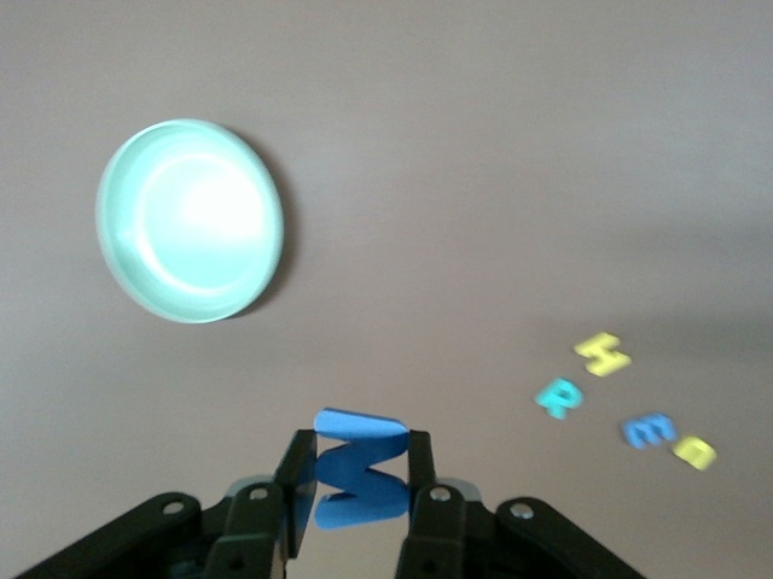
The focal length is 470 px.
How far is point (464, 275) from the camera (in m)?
0.439
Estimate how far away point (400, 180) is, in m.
0.435
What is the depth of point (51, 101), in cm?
49.5
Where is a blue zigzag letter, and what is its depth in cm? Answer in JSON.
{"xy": [375, 495], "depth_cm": 15.8}
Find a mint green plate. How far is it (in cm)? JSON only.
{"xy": [191, 232], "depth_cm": 48.3}
